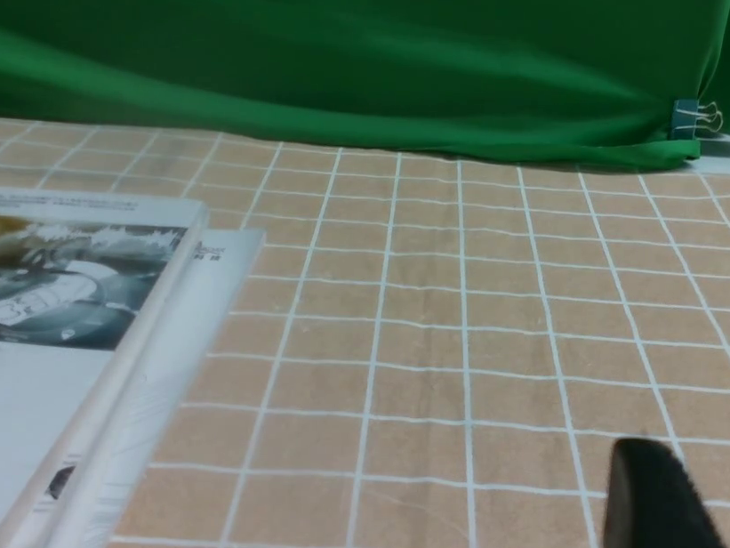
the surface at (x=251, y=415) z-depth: 14 inches
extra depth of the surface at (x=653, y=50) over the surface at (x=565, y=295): 6 inches
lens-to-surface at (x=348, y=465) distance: 13 inches
